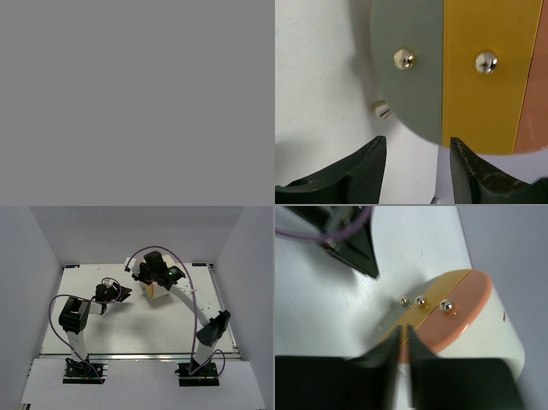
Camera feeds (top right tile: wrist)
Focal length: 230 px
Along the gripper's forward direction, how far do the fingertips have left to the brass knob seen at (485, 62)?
It's 3.0 inches.
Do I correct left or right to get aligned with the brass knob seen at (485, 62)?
The brass knob seen at (485, 62)? right.
